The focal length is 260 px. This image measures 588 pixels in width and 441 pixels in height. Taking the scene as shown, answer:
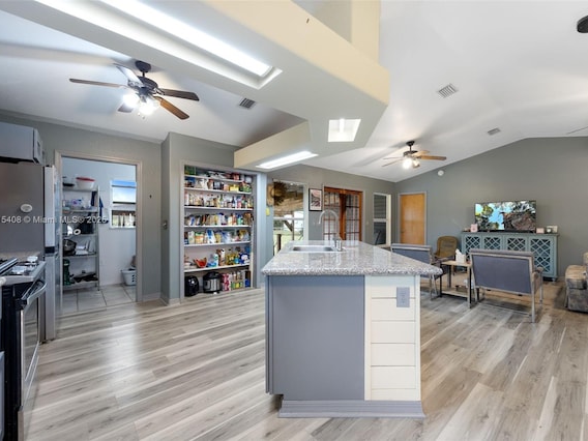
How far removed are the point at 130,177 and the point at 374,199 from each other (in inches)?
232

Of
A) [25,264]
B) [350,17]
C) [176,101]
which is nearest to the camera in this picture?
[350,17]

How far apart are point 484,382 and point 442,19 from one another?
3090 millimetres

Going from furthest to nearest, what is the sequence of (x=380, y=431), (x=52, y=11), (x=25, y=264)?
(x=25, y=264)
(x=380, y=431)
(x=52, y=11)

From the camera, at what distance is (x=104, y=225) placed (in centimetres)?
506

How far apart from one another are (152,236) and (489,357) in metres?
4.47

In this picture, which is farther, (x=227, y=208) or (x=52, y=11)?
(x=227, y=208)

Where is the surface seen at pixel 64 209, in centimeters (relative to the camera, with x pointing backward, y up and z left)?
(-450, 18, 375)

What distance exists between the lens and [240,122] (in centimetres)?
382

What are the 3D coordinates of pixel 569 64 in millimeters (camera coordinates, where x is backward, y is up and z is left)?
(-2909, 1813, -3216)

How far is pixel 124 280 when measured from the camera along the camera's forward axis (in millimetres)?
5120

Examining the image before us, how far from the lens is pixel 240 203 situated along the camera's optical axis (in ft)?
15.6

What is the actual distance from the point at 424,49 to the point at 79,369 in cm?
439

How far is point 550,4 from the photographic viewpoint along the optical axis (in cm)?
210

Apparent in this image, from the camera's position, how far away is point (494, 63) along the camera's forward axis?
2969mm

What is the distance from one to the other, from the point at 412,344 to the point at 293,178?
13.9ft

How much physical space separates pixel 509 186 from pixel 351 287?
6546 millimetres

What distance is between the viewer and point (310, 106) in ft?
7.08

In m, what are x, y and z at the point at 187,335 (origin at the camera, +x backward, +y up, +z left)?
(-2.85, -1.23, 1.12)

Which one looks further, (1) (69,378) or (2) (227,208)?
(2) (227,208)

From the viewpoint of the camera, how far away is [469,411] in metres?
1.65

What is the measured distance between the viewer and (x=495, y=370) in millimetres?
2092

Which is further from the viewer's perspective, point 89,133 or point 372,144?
point 372,144
